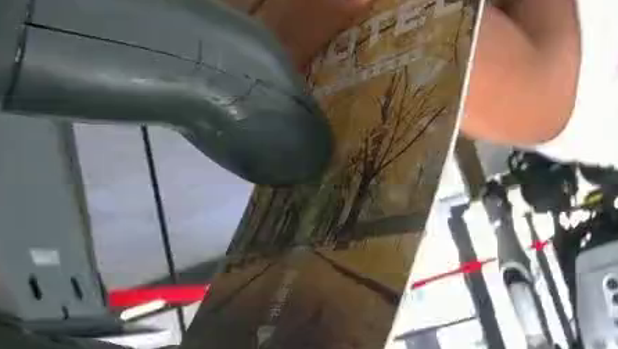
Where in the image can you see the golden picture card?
(340, 202)

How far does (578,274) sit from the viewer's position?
158.8 cm

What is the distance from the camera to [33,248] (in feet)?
3.622

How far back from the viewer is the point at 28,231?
1119 mm

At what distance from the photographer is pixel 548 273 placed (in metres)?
1.744

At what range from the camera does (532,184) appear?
69.18 inches

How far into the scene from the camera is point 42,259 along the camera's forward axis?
1.106m

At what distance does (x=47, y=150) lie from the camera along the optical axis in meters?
1.292

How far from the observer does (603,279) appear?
1.555 metres
